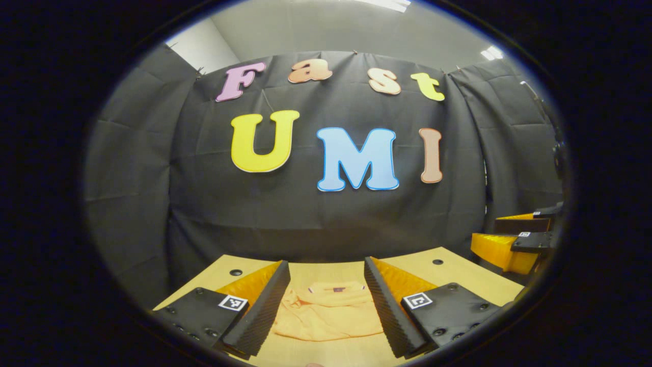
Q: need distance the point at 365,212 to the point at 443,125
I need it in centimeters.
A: 77.1cm
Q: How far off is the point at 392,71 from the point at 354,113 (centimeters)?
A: 52.6cm
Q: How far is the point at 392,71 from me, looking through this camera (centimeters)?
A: 73.2cm
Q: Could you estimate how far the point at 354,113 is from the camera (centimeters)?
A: 73.7cm
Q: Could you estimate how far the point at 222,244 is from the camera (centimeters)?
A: 69.2cm
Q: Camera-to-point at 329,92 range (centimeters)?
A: 73.5cm
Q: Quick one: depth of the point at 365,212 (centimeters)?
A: 71.6cm
